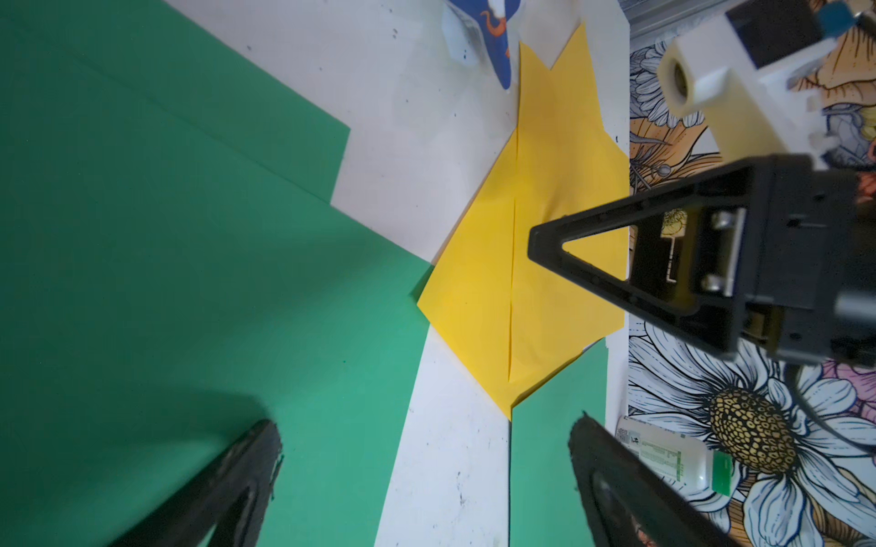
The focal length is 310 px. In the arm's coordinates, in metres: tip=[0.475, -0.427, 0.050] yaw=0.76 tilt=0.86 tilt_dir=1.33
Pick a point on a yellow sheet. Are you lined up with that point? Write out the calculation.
Yellow sheet: pixel (512, 317)
Going straight down, the gripper lands at: (363, 397)
Offset right in the picture ≈ 0.112 m
Offset up in the picture ≈ 0.013 m
Picture right, in the arm's axes = (cos(yaw), sin(yaw)) = (cos(0.76), sin(0.76)) = (0.725, 0.689)
Picture up, in the arm's axes = (-sin(yaw), cos(yaw)) = (-0.689, 0.725)
Move = offset right × picture right + offset up × picture up = 0.112 × (0.725, 0.689) + 0.013 × (-0.689, 0.725) = (0.072, 0.087) m
Target = tip + move = (0.475, -0.427) + (0.072, 0.087) = (0.547, -0.340) m
Length of the move = √(0.072² + 0.087²) = 0.113 m
Lined up (within 0.02 m)? 0.113 ≥ 0.02, so no
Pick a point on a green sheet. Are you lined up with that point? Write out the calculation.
Green sheet: pixel (549, 519)
Going straight down, the gripper lands at: (363, 397)
Offset right in the picture ≈ 0.174 m
Offset up in the picture ≈ -0.153 m
Picture right, in the arm's axes = (cos(yaw), sin(yaw)) = (cos(0.76), sin(0.76)) = (0.725, 0.689)
Picture up, in the arm's axes = (-sin(yaw), cos(yaw)) = (-0.689, 0.725)
Move = offset right × picture right + offset up × picture up = 0.174 × (0.725, 0.689) + (-0.153) × (-0.689, 0.725) = (0.232, 0.009) m
Target = tip + move = (0.475, -0.427) + (0.232, 0.009) = (0.707, -0.418) m
Length of the move = √(0.232² + 0.009²) = 0.232 m
Lined up (within 0.02 m)? 0.232 ≥ 0.02, so no
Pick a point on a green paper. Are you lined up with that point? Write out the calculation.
Green paper: pixel (135, 40)
Going straight down, the gripper lands at: (363, 397)
Offset right in the picture ≈ -0.062 m
Offset up in the picture ≈ 0.102 m
Picture right, in the arm's axes = (cos(yaw), sin(yaw)) = (cos(0.76), sin(0.76)) = (0.725, 0.689)
Picture up, in the arm's axes = (-sin(yaw), cos(yaw)) = (-0.689, 0.725)
Move = offset right × picture right + offset up × picture up = -0.062 × (0.725, 0.689) + 0.102 × (-0.689, 0.725) = (-0.115, 0.031) m
Target = tip + move = (0.475, -0.427) + (-0.115, 0.031) = (0.360, -0.396) m
Length of the move = √((-0.115)² + 0.031²) = 0.119 m
Lined up (within 0.02 m)? 0.119 ≥ 0.02, so no
